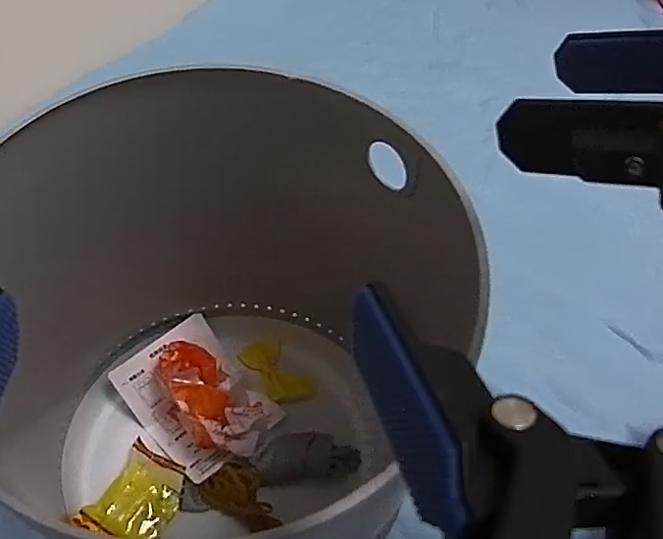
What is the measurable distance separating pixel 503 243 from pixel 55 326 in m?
0.42

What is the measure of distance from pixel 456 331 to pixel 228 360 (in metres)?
0.28

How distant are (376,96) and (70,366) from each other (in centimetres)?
48.9

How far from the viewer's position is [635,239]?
0.59 m

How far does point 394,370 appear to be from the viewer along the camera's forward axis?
107mm

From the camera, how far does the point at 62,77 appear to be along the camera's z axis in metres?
0.72

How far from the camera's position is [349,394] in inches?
18.45

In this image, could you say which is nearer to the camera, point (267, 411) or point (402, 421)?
point (402, 421)

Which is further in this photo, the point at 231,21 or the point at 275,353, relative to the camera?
the point at 231,21

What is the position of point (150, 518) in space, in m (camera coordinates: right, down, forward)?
(-0.117, 0.183, 0.393)

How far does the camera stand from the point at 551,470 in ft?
0.27

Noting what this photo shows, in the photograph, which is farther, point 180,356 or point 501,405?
point 180,356

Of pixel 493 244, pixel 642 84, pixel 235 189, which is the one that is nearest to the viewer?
pixel 642 84

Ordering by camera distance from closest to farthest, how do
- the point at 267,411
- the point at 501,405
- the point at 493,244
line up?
the point at 501,405
the point at 267,411
the point at 493,244

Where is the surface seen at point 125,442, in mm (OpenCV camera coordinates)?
(-149, 137, 431)

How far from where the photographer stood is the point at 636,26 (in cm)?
83.6

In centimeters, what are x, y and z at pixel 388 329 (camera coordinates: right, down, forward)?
(1.1, 1.1, 11.1)

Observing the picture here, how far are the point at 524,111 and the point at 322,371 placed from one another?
36.3 centimetres

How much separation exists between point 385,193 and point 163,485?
267 mm

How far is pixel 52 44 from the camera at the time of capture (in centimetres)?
68.1

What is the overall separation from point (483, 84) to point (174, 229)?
51.4 cm

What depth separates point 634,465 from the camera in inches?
3.36

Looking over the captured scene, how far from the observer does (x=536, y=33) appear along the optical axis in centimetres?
81.0
